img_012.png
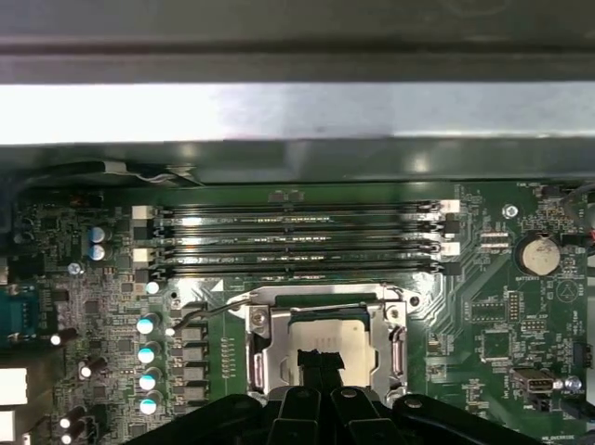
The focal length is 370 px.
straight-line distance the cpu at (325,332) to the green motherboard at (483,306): 8.8 cm
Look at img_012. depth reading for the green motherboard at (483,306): 19.9 cm
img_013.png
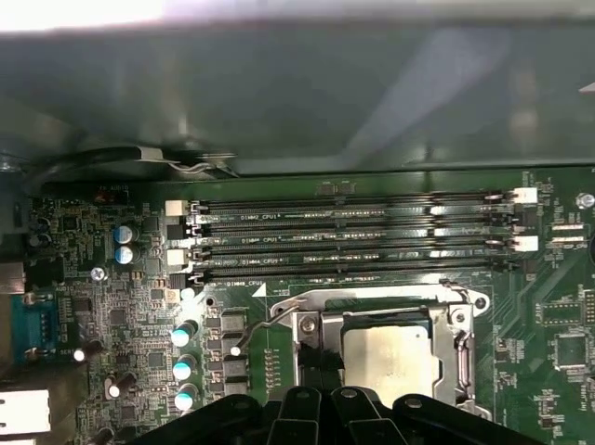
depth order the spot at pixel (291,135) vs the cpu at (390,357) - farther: the cpu at (390,357)
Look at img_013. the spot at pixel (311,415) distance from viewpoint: 9.8 cm
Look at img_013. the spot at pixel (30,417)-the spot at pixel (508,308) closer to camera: the spot at pixel (30,417)
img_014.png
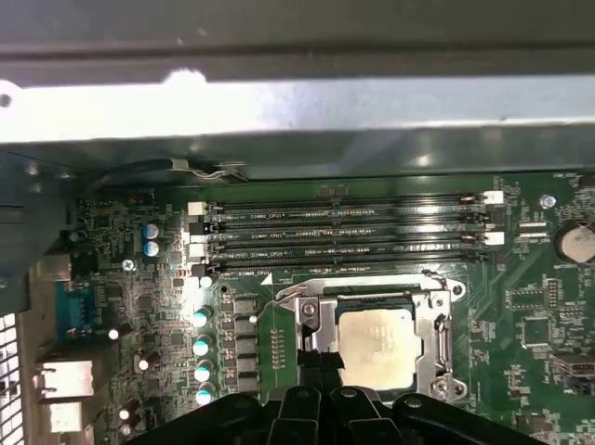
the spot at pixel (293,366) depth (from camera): 20.2 cm
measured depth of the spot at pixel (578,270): 20.5 cm
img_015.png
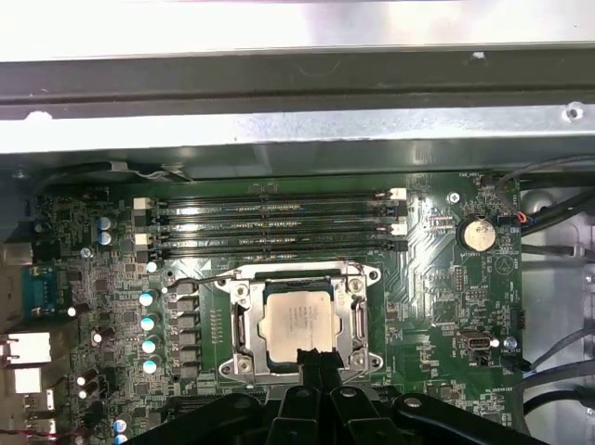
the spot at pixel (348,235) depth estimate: 23.0 cm
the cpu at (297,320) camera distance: 22.5 cm
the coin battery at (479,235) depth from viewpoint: 22.8 cm
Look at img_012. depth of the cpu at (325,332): 18.8 cm
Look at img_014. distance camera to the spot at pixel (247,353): 20.0 cm
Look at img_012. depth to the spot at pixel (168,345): 19.4 cm
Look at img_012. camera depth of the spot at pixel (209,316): 19.4 cm
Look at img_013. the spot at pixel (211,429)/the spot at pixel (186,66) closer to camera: the spot at pixel (186,66)
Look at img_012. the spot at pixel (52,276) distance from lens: 19.2 cm
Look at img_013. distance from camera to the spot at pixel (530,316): 17.7 cm
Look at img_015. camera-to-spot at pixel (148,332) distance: 23.1 cm
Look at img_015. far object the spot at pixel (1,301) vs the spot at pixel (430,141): the spot at pixel (1,301)
